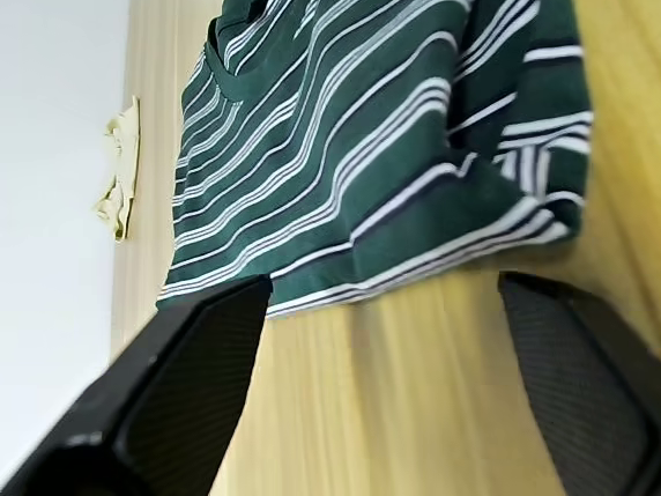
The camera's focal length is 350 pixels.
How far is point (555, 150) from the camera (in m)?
0.092
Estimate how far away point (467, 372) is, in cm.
11.0
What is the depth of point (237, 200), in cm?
22.7
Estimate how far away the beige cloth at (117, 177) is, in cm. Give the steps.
Real size ≈ 18.7 cm
Opposite edges: (110, 228), (127, 109)
Size in pixels = √((127 − 110)² + (228 − 109)²) = 120 px
Distance from the camera = focal length × real size ÷ size in pixels = 350 × 18.7 ÷ 120 = 54.5 cm
